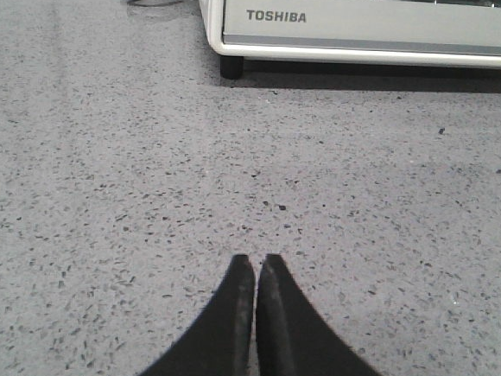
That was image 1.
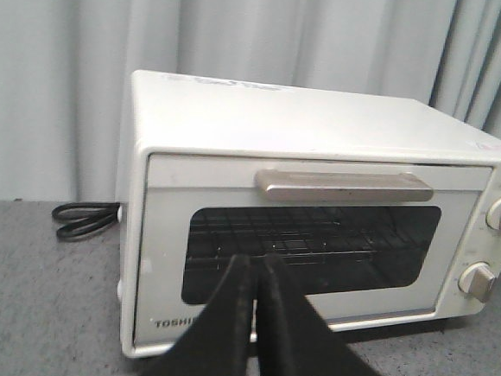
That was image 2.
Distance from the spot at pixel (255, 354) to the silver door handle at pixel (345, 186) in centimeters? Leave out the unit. 22
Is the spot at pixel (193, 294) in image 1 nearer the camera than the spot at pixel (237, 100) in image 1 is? Yep.
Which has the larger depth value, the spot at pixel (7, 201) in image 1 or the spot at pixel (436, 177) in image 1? spot at pixel (436, 177) in image 1
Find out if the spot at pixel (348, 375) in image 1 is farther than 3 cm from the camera Yep.
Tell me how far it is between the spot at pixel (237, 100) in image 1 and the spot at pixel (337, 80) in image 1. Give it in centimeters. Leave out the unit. 9
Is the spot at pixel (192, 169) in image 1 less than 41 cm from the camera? Yep.
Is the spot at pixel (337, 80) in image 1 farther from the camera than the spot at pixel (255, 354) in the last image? Yep.
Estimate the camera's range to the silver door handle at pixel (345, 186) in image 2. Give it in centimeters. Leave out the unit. 30
